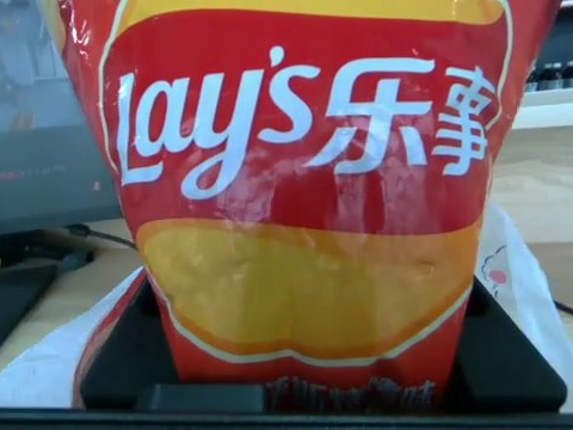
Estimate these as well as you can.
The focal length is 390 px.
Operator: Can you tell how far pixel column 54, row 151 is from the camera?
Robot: The depth is 14.9 in.
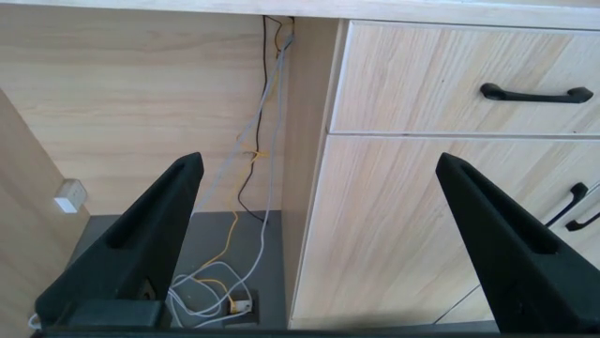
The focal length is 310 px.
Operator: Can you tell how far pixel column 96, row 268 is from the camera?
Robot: The depth is 2.9 in.
